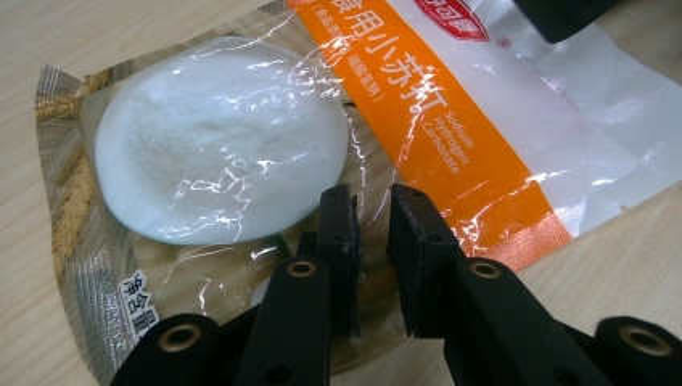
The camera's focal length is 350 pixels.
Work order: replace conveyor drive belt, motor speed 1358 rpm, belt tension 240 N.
> Compared to the pouch at (338, 129), how much farther from the lens is the surface at (557, 94)? A rough figure will do.
Approximately 24 millimeters.
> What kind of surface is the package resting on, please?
The package is resting on a light surface with a wood-grain look.
> Which is at a greater distance from the camera, the surface at (480, 110) or the surface at (456, 344)?
The surface at (480, 110).
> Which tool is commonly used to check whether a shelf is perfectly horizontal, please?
A spirit level
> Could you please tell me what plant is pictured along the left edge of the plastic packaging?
Ears of wheat
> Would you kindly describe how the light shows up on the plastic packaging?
Bright, shiny reflections
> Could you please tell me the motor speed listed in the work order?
1358 rpm
> The surface at (546, 102) — depth? A rough figure will do.
Approximately 135 millimeters.
